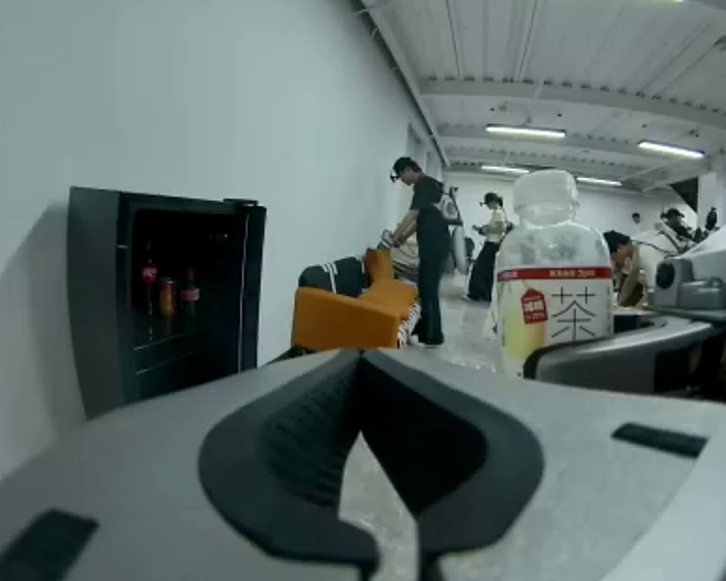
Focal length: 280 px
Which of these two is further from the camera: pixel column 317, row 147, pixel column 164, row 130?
That's pixel column 317, row 147.
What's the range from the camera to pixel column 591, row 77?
2.04 m, roughly.
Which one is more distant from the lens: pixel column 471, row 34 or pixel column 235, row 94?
Pixel column 471, row 34 is more distant.
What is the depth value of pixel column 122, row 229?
Roughly 0.45 m.
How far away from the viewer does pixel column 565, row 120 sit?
3.18 m, roughly.
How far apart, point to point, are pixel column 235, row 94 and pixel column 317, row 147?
It comes to 0.74 m.
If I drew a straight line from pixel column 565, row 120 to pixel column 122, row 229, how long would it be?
I get 5.04 m.
